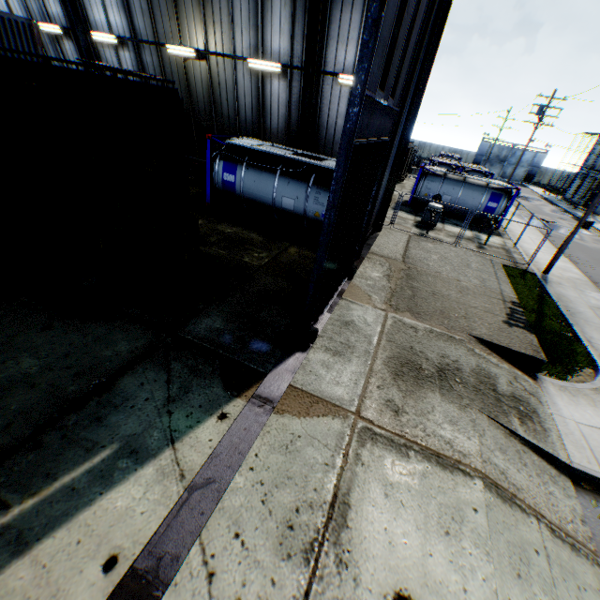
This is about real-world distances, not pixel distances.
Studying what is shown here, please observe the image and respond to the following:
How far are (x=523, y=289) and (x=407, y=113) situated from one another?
30.4 ft

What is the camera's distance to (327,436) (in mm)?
5285

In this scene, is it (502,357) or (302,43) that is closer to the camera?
(502,357)

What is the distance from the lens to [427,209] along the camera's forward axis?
774 inches

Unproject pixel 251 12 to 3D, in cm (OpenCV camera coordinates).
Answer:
(-199, -1185, 1237)

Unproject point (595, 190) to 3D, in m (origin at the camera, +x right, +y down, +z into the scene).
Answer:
(41.87, -15.46, 42.47)

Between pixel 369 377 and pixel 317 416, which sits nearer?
pixel 317 416

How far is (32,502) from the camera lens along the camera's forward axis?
3814 millimetres

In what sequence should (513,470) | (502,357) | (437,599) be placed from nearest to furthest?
(437,599) < (513,470) < (502,357)

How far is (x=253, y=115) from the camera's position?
15.0 metres

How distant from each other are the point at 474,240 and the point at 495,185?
20.4ft

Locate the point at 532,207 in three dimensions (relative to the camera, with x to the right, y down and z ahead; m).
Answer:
(27.70, -11.02, 35.81)

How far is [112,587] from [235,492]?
1.57m

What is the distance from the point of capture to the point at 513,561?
4.27 m

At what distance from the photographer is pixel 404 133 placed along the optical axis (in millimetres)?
12789

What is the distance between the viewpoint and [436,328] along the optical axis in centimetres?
880

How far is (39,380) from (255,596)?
486 cm

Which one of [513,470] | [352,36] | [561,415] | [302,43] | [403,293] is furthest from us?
[302,43]

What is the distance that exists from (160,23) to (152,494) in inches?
750

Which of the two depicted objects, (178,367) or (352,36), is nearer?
(178,367)

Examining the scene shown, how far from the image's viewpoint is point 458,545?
13.8 ft

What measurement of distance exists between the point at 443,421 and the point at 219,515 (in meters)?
4.44

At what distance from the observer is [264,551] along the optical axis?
12.4ft
